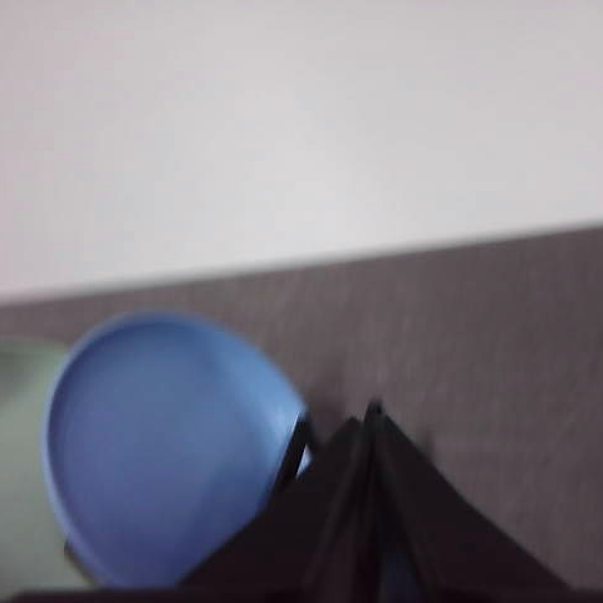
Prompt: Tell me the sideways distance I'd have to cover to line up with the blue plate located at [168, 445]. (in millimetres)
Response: Left 123 millimeters.

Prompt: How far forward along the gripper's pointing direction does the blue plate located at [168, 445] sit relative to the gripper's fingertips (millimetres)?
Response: Around 192 millimeters.

